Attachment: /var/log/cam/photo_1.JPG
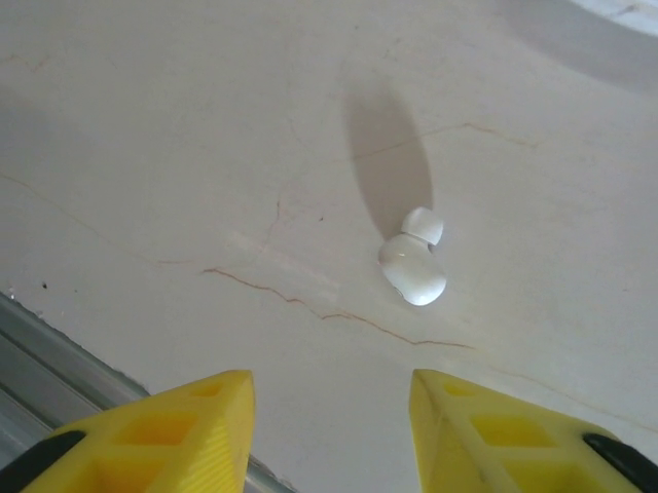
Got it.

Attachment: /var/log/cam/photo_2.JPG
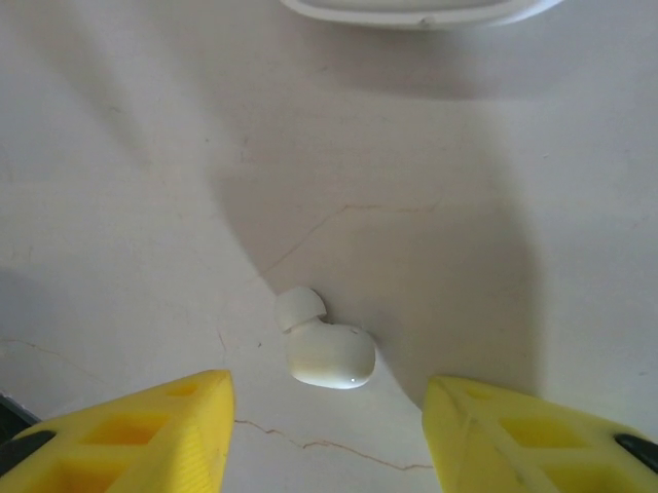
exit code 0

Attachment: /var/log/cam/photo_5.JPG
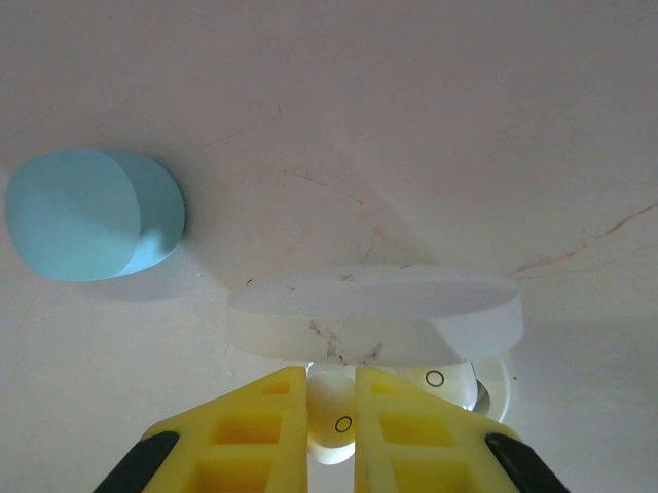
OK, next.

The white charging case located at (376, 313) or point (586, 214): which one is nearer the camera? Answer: the white charging case located at (376, 313)
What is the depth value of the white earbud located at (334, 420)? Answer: approx. 83 millimeters
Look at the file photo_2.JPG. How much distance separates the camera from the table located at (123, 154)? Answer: approx. 124 millimeters
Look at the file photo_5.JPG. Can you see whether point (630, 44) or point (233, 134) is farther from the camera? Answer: point (233, 134)
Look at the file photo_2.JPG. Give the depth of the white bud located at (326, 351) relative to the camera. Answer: approx. 92 millimeters
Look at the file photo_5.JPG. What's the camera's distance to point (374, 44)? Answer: approx. 107 millimeters
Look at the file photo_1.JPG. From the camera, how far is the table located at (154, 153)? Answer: approx. 149 millimeters
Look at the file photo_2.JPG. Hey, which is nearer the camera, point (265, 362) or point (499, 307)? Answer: point (499, 307)
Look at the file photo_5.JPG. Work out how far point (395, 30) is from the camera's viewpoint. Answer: approx. 105 millimeters
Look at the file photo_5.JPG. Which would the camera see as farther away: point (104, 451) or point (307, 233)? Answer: point (104, 451)
